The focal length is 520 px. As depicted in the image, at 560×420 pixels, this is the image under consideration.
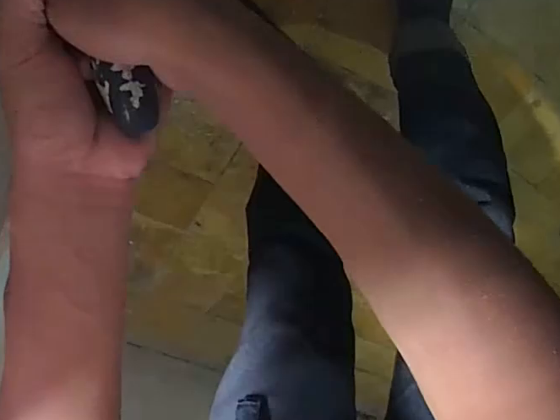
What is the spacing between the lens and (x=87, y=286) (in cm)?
22.7

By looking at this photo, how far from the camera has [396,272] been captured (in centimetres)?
20.0

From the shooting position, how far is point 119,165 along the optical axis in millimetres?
223

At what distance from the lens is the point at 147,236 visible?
4.279 ft
